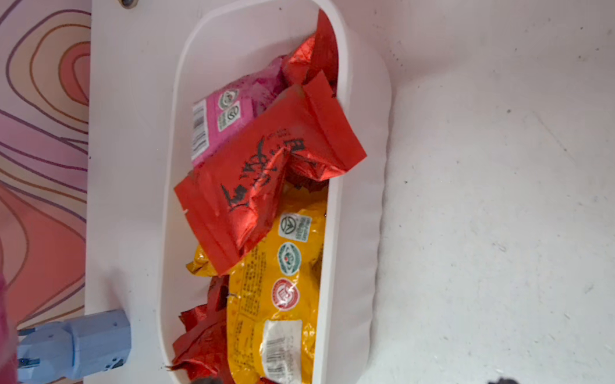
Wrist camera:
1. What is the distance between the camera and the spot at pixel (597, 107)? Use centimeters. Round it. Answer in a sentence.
The camera sees the spot at pixel (597, 107) at a depth of 17 cm.
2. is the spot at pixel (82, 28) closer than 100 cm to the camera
yes
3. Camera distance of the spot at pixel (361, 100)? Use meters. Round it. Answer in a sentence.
From where the picture was taken, the spot at pixel (361, 100) is about 0.21 m away.
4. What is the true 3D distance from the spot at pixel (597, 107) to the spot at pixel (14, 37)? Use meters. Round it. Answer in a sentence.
The spot at pixel (14, 37) lies at a distance from the spot at pixel (597, 107) of about 0.72 m.
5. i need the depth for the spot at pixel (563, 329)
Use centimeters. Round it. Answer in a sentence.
In this image, the depth of the spot at pixel (563, 329) is roughly 18 cm.
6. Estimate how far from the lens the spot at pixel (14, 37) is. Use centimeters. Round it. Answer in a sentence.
Measured from the camera, the spot at pixel (14, 37) is 61 cm away.
